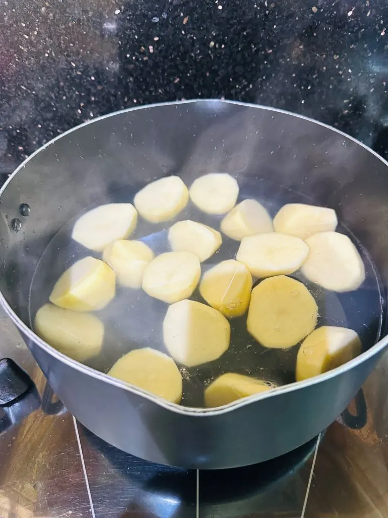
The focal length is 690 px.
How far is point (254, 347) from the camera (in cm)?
47.8
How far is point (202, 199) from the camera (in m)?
0.575
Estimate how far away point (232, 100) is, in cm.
56.3
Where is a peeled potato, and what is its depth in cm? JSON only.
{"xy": [150, 373], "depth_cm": 44.6}
